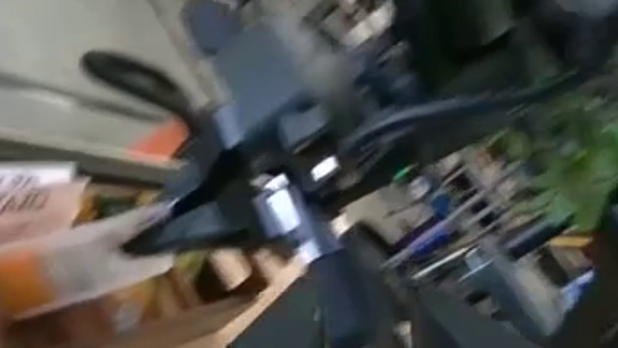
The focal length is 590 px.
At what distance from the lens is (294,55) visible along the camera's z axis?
214mm

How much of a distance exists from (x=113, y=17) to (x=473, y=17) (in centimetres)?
301.7

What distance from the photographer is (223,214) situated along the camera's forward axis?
268 mm

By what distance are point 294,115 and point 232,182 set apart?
0.077m

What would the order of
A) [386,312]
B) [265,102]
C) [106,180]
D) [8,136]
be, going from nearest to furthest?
1. [265,102]
2. [386,312]
3. [8,136]
4. [106,180]

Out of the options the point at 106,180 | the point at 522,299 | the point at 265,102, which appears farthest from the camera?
the point at 522,299

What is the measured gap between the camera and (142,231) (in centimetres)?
28.2

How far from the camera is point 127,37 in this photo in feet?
9.736

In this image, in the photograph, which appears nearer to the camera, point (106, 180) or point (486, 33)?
point (486, 33)

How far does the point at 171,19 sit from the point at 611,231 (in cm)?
345.0

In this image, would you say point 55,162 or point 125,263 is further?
point 55,162

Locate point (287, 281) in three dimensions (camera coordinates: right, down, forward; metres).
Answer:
(-0.023, 0.114, 0.616)

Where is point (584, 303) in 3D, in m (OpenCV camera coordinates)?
(0.252, 0.119, 0.525)

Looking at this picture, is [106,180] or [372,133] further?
[106,180]

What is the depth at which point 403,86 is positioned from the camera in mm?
258

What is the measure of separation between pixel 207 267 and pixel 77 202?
0.142m

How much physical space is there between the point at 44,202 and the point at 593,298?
45.5 cm

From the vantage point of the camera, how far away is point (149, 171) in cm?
50.7

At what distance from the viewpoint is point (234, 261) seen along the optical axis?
0.446m

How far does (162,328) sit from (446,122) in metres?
0.205

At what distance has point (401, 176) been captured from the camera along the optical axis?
27.7cm

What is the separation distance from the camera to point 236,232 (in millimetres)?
268

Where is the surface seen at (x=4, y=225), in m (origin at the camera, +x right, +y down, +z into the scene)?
(-0.138, 0.024, 0.266)
